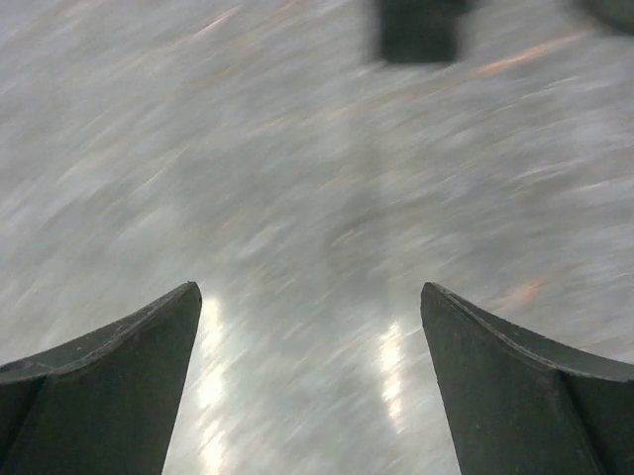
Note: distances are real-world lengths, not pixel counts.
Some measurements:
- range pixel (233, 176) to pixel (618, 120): 11.3 inches
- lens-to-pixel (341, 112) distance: 11.5 inches
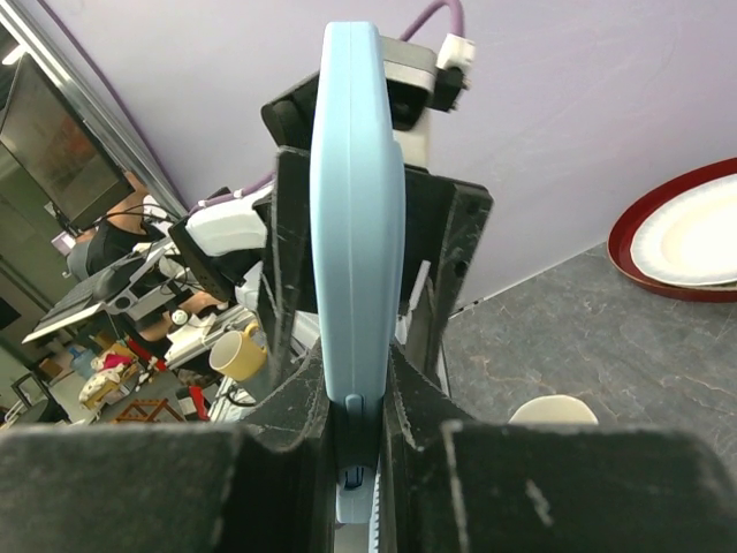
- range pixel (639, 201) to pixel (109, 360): 159.8 inches
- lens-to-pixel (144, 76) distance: 28.1 inches
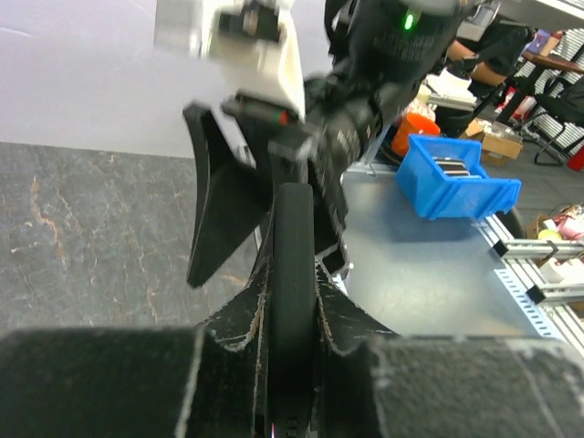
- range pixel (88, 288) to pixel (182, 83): 15.1 inches
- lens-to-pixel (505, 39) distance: 52.6 inches
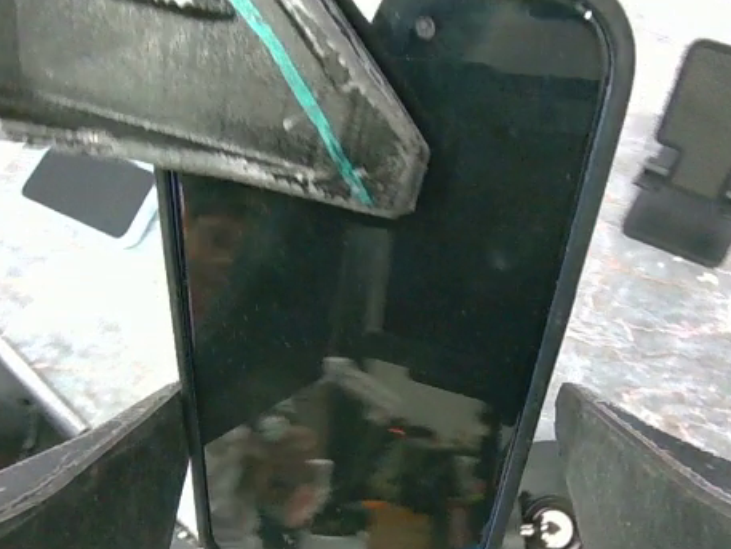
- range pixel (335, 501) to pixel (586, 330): 12.3 inches
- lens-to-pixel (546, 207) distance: 4.0 inches
